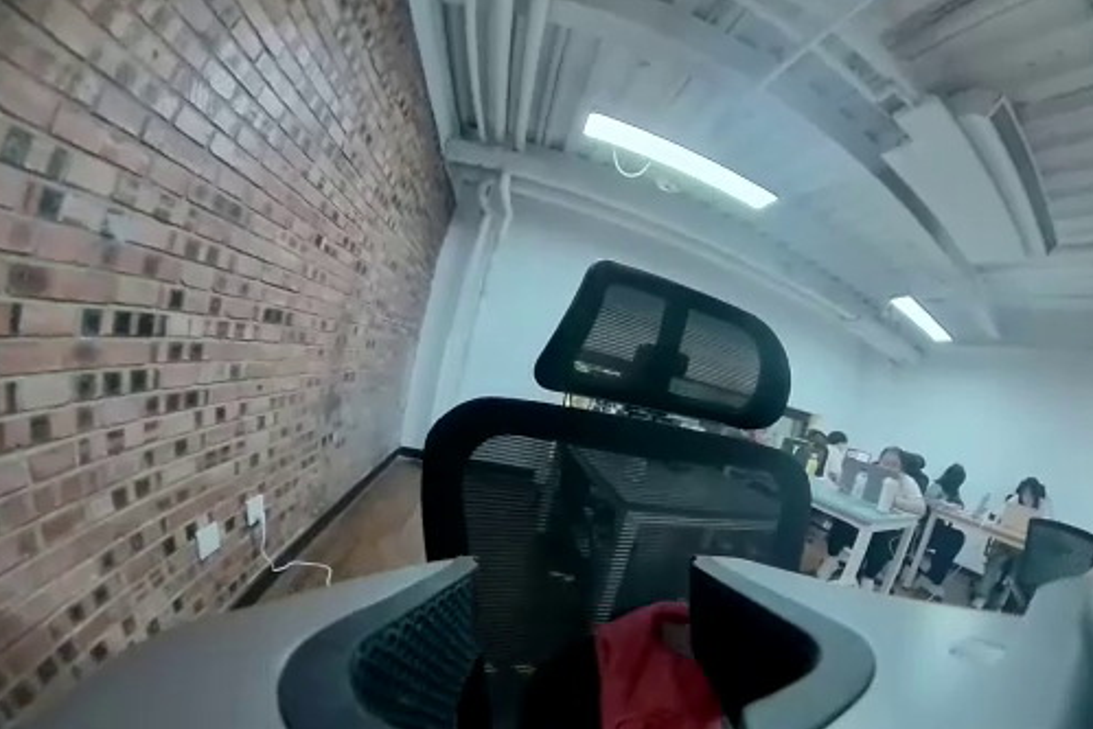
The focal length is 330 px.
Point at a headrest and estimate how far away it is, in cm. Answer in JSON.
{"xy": [636, 338], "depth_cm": 39.4}
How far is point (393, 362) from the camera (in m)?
2.126
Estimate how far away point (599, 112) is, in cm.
132.7
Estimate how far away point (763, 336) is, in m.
0.422
